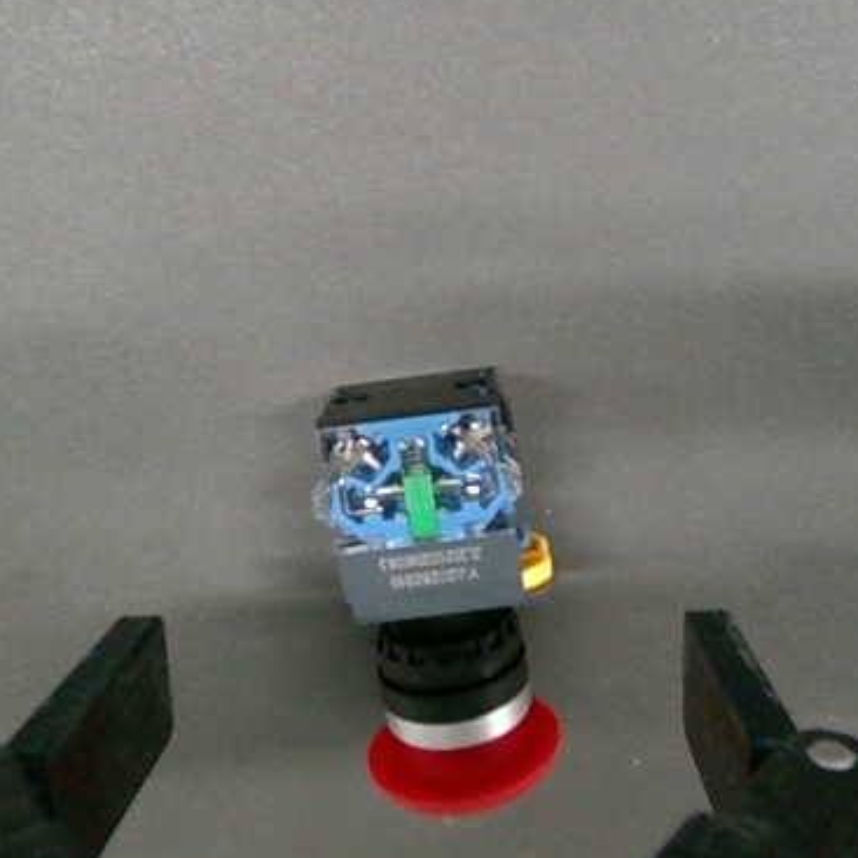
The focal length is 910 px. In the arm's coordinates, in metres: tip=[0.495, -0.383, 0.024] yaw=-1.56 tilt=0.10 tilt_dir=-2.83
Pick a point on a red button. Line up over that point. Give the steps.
Red button: pixel (431, 580)
Going straight down, the gripper lands at: (430, 661)
Offset right in the picture ≈ 0.001 m
Offset up in the picture ≈ 0.016 m
Picture right, in the arm's axes = (cos(yaw), sin(yaw)) = (cos(-1.56), sin(-1.56)) = (0.011, -1.000)
Picture up, in the arm's axes = (-sin(yaw), cos(yaw)) = (1.000, 0.011)
Move = offset right × picture right + offset up × picture up = 0.001 × (0.011, -1.000) + 0.016 × (1.000, 0.011) = (0.016, -0.001) m
Target = tip + move = (0.495, -0.383) + (0.016, -0.001) = (0.511, -0.384) m
Distance to move = √(0.016² + (-0.001)²) = 0.016 m
Lined up before the move (within 0.02 m)? 0.016 < 0.02, so yes
